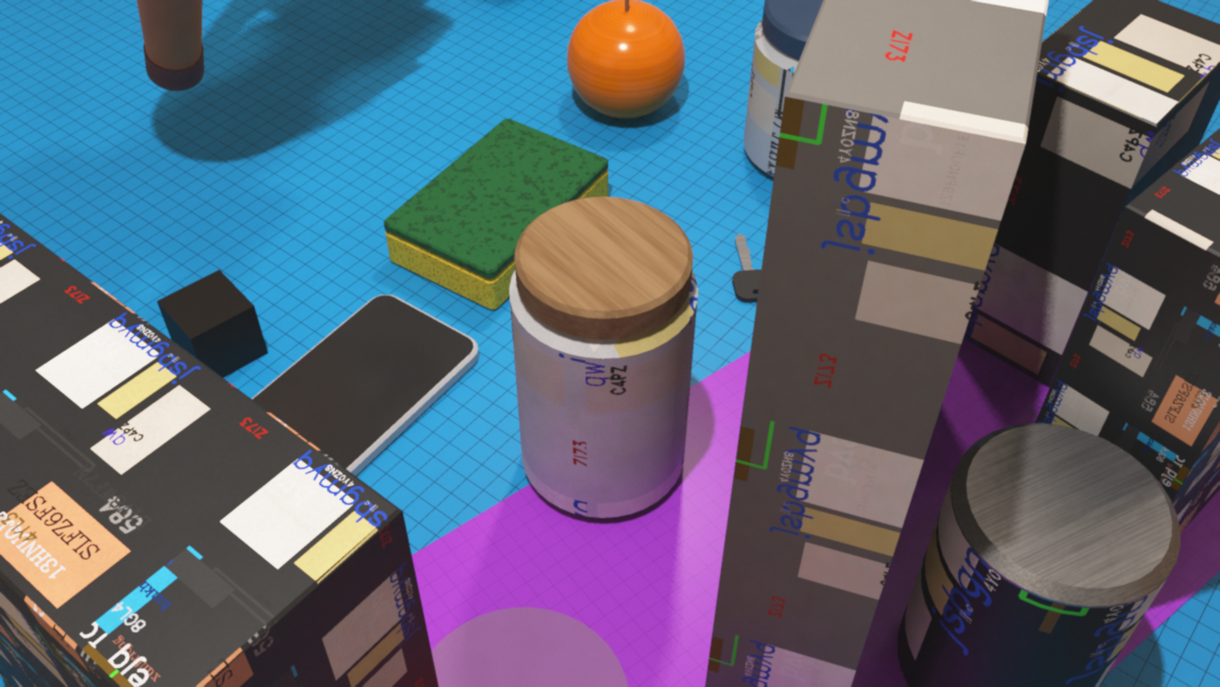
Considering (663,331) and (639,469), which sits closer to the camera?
(663,331)

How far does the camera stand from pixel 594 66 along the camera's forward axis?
68.3 cm

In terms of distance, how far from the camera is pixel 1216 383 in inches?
15.19

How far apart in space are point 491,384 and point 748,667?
0.659 ft

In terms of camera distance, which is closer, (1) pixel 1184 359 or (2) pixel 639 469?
(1) pixel 1184 359

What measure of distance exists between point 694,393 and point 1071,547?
0.726ft

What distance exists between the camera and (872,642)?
1.584ft

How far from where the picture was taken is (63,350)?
27.9 cm

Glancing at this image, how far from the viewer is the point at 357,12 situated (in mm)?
805

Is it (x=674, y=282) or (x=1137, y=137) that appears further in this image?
(x=1137, y=137)

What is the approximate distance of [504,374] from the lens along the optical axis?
58.3 cm

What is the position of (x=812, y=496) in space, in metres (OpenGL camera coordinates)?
(0.061, -0.046, -0.360)

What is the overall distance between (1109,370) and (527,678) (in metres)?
0.244

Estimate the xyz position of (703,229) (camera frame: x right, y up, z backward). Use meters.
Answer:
(0.051, 0.062, -0.656)

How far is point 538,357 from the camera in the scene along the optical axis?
456mm

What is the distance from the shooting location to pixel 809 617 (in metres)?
0.406

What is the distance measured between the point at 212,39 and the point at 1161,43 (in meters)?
0.570
